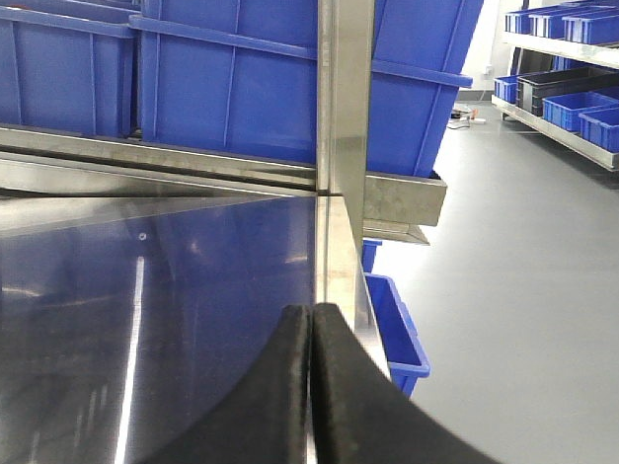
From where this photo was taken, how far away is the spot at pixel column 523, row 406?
136.1 centimetres
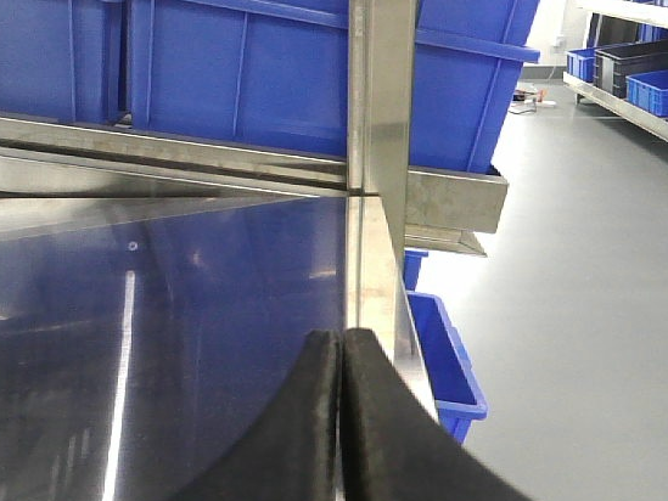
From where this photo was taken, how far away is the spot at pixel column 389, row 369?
9.8 centimetres
